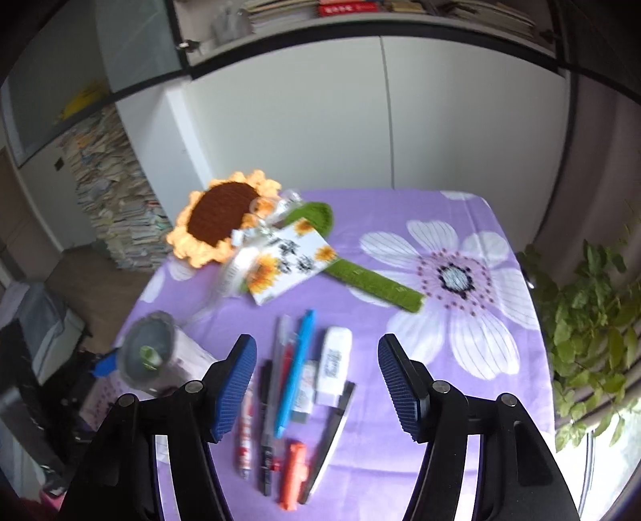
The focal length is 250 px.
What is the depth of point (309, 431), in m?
0.189
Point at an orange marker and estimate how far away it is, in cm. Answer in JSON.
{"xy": [293, 477], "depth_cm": 15.2}
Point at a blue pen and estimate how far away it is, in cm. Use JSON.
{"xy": [295, 373], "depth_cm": 21.9}
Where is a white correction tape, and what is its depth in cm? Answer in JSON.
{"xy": [335, 361], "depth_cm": 21.6}
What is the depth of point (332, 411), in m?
0.199
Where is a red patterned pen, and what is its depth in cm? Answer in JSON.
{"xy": [244, 433], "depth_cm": 18.5}
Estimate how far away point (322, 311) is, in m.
0.277
